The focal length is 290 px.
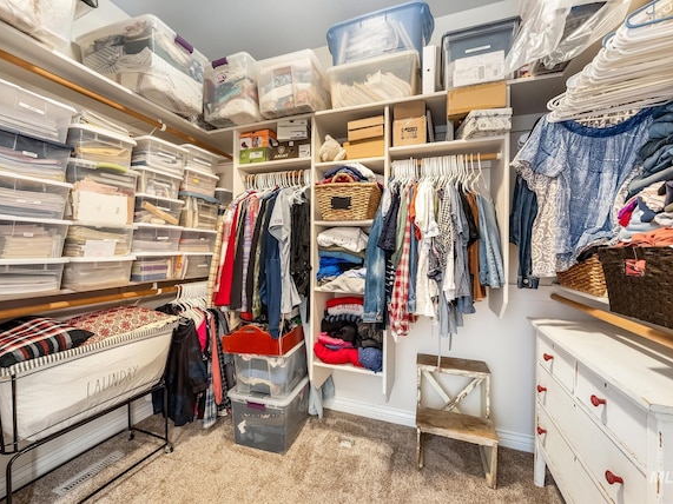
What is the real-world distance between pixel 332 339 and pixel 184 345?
3.03 feet

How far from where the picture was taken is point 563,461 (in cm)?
118

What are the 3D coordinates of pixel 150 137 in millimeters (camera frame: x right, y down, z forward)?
(-1067, -657, 1660)

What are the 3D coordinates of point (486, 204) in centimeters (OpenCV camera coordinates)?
(75, -24, 148)

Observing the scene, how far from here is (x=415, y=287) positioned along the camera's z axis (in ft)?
4.84

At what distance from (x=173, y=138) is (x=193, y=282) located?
1.07 m

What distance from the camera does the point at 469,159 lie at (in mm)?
1613

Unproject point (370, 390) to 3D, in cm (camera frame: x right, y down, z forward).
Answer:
(24, 100, 210)

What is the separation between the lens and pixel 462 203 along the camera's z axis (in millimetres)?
1480

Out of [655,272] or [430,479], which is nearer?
[655,272]

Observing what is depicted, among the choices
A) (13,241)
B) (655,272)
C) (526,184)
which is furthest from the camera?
(526,184)

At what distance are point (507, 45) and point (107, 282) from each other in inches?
90.9

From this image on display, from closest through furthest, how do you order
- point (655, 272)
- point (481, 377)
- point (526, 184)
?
1. point (655, 272)
2. point (526, 184)
3. point (481, 377)

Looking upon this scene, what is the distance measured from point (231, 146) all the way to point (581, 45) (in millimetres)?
2225

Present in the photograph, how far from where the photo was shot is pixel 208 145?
223 cm

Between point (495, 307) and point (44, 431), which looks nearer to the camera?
point (44, 431)

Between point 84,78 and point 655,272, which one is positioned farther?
point 84,78

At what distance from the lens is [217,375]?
1.93 m

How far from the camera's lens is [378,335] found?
1.73 meters

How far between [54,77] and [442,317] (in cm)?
216

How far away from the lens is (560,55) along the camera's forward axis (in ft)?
3.90

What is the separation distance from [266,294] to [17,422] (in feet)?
3.47

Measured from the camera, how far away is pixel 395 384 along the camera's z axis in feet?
6.66
